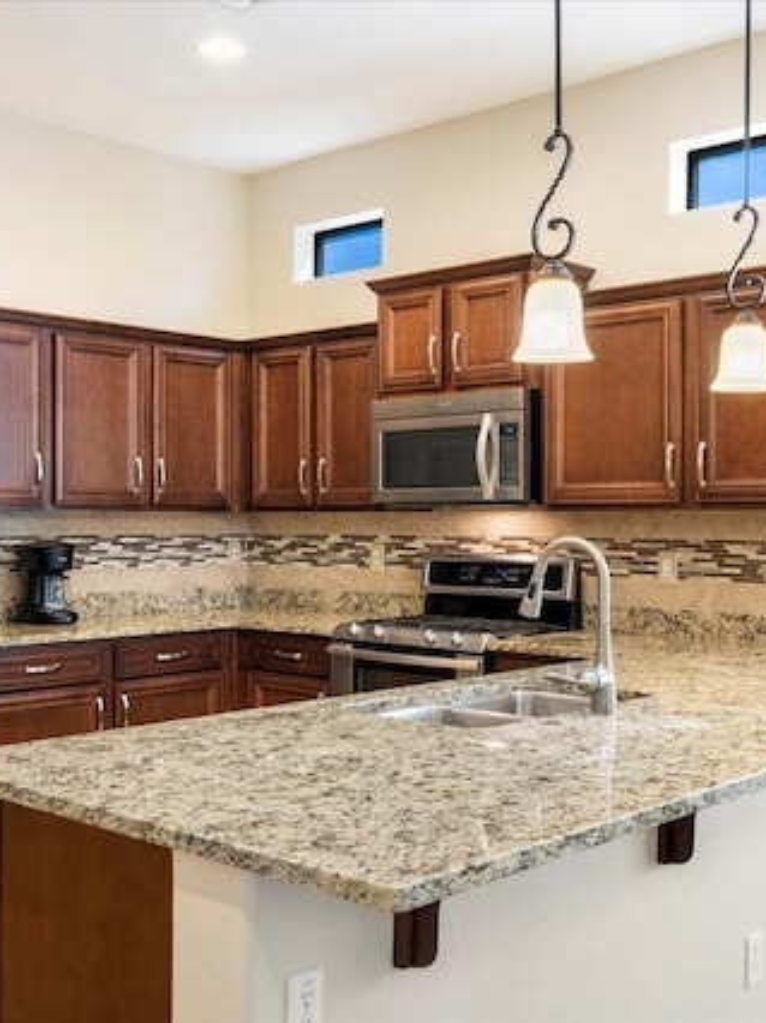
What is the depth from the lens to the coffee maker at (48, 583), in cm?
516.4
